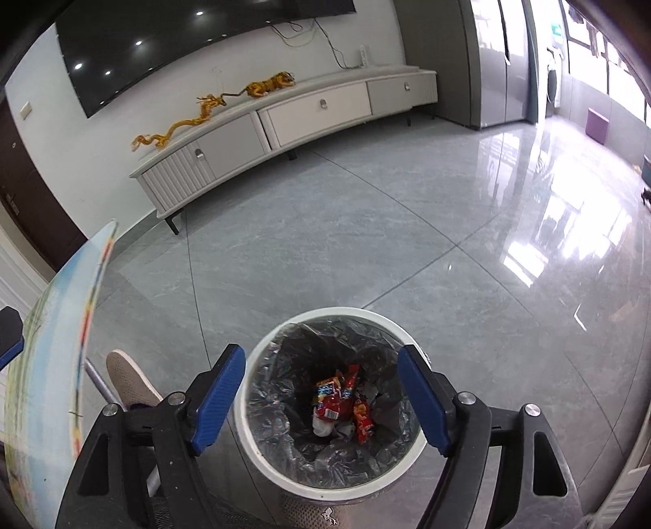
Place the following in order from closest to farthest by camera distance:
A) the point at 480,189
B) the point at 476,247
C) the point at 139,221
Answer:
the point at 476,247
the point at 480,189
the point at 139,221

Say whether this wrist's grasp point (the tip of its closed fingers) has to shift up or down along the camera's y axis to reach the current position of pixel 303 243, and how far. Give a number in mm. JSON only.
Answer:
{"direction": "up", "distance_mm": 172}

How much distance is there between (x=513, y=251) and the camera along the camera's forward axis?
2.050 feet

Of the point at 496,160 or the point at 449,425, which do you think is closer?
the point at 449,425

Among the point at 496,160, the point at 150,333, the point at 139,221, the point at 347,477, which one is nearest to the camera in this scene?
the point at 347,477

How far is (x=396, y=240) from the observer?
75.2cm

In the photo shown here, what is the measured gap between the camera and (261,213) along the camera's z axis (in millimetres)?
1007

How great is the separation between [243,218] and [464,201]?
0.906 metres

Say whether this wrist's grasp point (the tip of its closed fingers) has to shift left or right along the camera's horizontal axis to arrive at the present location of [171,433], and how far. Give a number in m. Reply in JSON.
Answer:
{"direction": "left", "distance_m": 0.046}

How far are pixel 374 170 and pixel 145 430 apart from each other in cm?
115.5

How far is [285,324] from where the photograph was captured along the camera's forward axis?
0.341 m

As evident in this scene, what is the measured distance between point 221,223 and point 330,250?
0.564 meters

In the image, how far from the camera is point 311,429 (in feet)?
1.170

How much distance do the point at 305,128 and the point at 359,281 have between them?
87.6 cm

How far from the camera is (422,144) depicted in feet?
3.691

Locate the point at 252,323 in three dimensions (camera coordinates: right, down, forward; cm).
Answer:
(-19.5, 11.2, 68.5)

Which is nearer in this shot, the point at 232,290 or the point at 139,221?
the point at 232,290

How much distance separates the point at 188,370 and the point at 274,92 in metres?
1.235

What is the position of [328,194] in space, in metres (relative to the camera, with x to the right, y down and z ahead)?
(0.029, -0.365, 0.979)

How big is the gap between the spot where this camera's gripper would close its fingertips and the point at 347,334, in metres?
0.194

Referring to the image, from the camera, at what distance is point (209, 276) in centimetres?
84.8

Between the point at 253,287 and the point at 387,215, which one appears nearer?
the point at 253,287

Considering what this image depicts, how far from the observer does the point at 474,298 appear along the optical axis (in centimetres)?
57.4

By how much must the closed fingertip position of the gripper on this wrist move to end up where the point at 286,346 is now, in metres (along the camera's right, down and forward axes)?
(-0.049, 0.049, 0.201)

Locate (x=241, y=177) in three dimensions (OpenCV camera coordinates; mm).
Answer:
(-448, -598, 1274)

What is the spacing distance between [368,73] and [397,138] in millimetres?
426

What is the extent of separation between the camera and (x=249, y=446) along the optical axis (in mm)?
247
